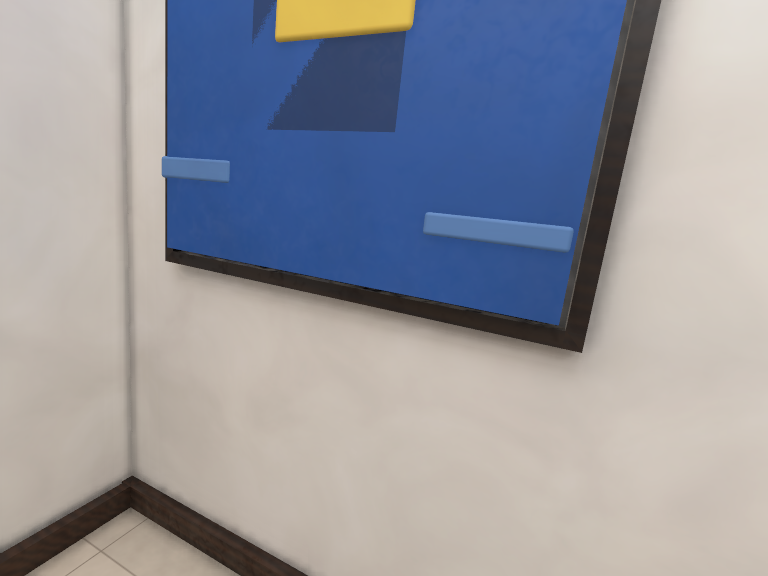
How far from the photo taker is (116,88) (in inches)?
46.01

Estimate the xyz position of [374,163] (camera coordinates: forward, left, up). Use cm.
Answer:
(79.4, 2.0, 26.4)

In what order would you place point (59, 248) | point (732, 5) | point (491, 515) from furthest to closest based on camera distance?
point (59, 248) > point (491, 515) > point (732, 5)

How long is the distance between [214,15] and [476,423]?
3.808ft

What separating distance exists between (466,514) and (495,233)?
2.214 feet

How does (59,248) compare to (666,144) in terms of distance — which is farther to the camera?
(59,248)

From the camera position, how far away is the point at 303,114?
84.8 centimetres

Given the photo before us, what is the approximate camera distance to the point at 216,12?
35.83 inches

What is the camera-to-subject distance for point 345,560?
1.072m

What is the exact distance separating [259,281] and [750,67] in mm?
1058

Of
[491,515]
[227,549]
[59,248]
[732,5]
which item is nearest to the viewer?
[732,5]

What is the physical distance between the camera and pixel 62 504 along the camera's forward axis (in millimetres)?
1243

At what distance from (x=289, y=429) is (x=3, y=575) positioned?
36.44 inches

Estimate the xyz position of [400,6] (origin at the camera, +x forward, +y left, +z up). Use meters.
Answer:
(0.722, -0.032, 0.543)

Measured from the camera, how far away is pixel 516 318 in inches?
30.27

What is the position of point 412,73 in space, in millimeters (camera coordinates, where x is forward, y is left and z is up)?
(737, -56, 422)

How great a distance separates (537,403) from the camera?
31.44 inches

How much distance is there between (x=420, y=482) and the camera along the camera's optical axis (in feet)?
3.082

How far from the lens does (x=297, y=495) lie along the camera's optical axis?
1.116m

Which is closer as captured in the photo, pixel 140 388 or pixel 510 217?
pixel 510 217

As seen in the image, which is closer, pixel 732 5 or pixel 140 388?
pixel 732 5

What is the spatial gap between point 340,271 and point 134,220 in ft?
2.808

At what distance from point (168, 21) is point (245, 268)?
66.9 cm
